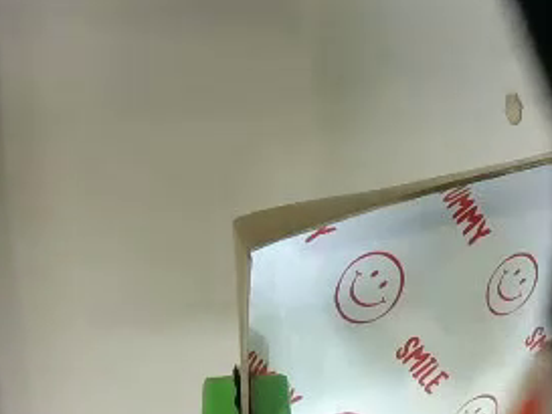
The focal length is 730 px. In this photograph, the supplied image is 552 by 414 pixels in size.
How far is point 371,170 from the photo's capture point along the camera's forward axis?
0.339 metres

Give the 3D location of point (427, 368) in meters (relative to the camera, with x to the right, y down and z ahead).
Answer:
(0.035, 0.038, 0.166)

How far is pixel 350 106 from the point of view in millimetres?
326

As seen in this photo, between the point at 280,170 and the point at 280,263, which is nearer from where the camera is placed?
the point at 280,263

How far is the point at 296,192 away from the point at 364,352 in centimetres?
18.2

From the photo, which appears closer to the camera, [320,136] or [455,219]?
[455,219]

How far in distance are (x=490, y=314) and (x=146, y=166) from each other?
0.191 m

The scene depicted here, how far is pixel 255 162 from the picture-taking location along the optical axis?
12.89 inches

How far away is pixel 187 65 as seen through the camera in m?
0.307

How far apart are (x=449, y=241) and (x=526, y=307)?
32mm

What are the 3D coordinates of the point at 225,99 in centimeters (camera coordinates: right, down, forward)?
(-2.2, -4.6, 31.5)

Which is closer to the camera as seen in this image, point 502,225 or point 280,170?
point 502,225

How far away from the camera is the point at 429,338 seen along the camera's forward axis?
16.3cm

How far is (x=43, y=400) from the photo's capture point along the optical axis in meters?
0.351

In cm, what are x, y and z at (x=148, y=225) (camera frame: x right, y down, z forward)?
(-5.8, 0.8, 32.9)

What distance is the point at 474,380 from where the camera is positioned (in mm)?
172

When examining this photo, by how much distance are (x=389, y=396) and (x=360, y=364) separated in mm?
13

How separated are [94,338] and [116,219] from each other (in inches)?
2.48

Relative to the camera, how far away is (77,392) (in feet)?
1.157

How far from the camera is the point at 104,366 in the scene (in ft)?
1.148

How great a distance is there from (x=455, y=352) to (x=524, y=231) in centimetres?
3.3
